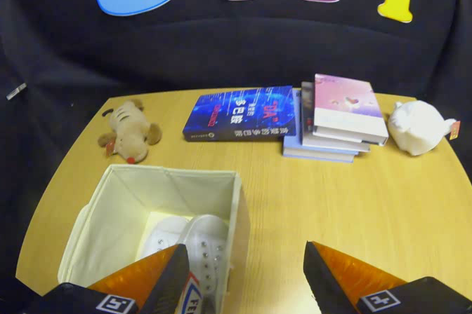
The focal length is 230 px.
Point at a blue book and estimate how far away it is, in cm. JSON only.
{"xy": [249, 113], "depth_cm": 53.4}
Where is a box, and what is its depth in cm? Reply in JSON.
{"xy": [140, 193], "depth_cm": 35.2}
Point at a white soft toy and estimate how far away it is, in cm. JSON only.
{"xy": [418, 126], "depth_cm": 42.6}
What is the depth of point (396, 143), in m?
0.51
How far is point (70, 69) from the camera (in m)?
0.66
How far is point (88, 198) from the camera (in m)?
0.47
